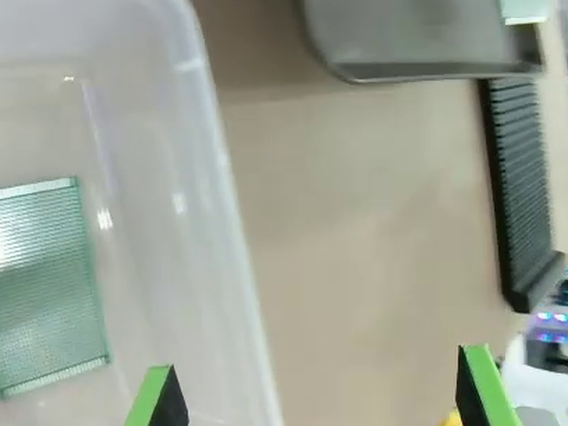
nearer the camera, the point at [422, 318] or the point at [78, 386] ... point at [78, 386]
measured depth of the point at [148, 352] (centimetres) ... 33
depth reading for the point at [407, 350] (centimetres) ... 53
nearer the camera, the point at [567, 394] or the point at [234, 248] ... point at [234, 248]
distance from the point at [567, 394] to the point at [148, 352] (centimetres) ... 85
the point at [25, 323] depth value (centimetres) ... 27
